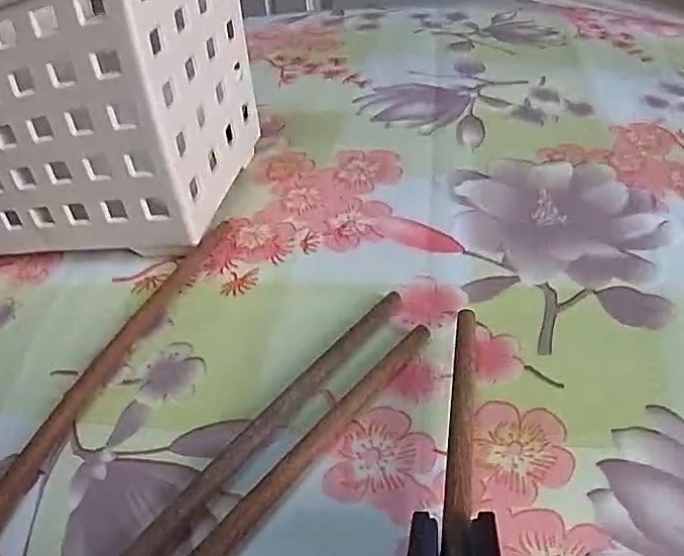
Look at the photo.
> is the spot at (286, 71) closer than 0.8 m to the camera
Yes.
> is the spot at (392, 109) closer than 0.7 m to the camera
Yes.
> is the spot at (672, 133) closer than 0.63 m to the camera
Yes.
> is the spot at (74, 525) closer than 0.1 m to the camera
No.
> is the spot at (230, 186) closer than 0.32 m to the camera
Yes.
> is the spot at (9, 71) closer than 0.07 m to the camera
No.
